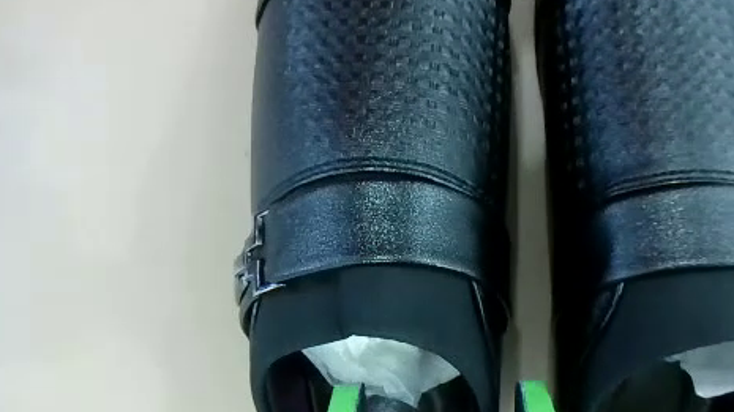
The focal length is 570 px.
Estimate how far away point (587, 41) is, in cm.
15.3
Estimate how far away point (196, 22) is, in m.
0.20
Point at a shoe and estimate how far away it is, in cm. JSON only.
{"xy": [373, 281], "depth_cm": 13.1}
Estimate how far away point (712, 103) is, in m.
0.14
